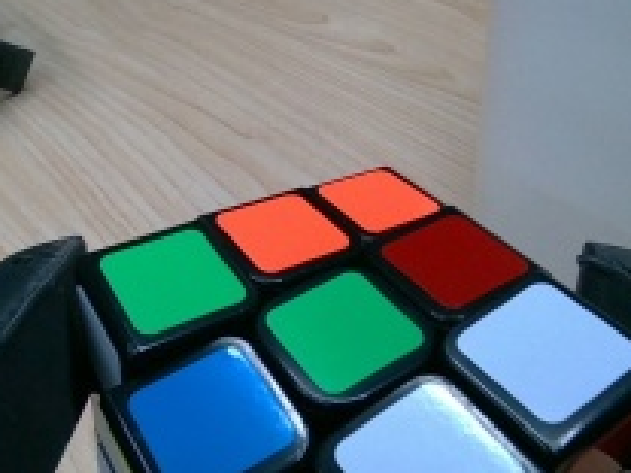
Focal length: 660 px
> What's the depth of the puzzle cube at [347, 395] in this frame? I need it in cm. A rough figure will do.
7
> At what distance from the camera does the spot at [353, 459] appear? I need it in cm. A rough figure will do.
7
> Who is nearer to the camera, the spot at [335, 122] or the spot at [213, 283]?
spot at [213, 283]
> As seen in the photo, which lies farther from the camera: the spot at [241, 107] or the spot at [401, 468]?
spot at [241, 107]
> Kindly provide the distance between the spot at [401, 468] and the puzzle cube at [347, 395]. I need it in cm. A rough figure will do.
1
> For this image, determine the depth of the spot at [259, 50]. I need it in cm. A rough figure will do.
36
